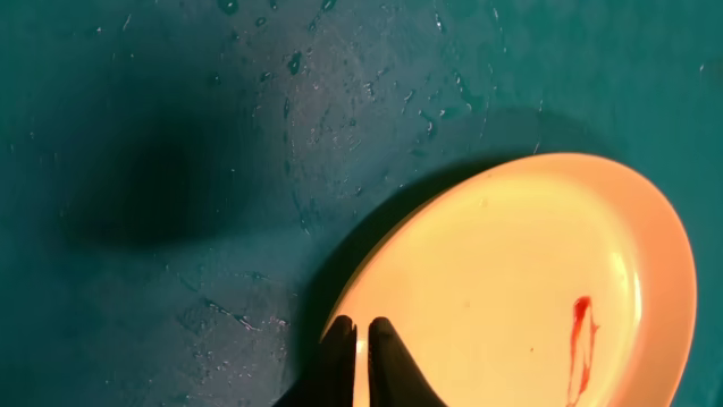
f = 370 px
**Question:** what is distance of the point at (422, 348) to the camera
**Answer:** 0.146 metres

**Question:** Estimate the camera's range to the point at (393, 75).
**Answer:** 0.127 metres

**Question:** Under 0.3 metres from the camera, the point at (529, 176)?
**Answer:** Yes

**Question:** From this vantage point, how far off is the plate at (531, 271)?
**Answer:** 0.156 metres

